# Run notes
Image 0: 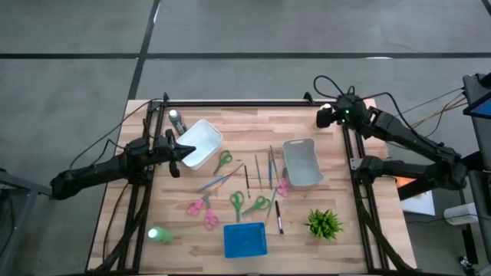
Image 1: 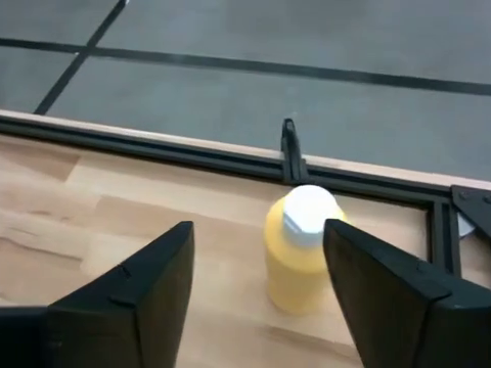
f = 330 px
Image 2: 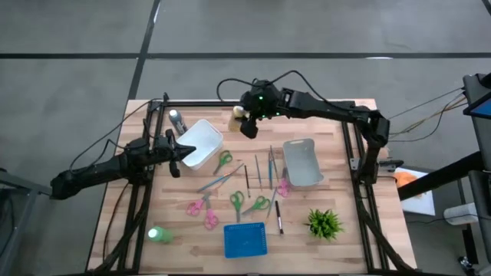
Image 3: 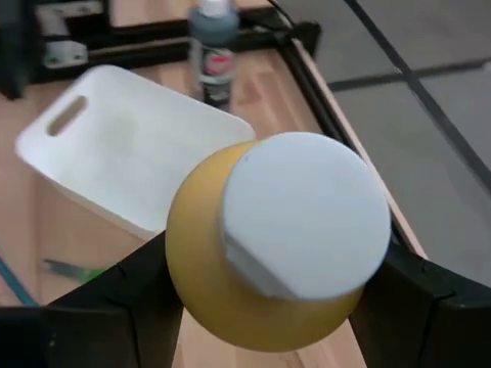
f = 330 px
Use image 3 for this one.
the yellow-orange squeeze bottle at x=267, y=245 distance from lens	2 in
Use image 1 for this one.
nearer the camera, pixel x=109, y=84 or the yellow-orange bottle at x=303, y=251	the yellow-orange bottle at x=303, y=251
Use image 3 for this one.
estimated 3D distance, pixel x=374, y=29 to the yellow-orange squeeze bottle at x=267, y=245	95 in
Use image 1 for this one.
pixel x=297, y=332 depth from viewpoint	11 in
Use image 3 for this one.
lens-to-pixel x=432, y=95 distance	71 in
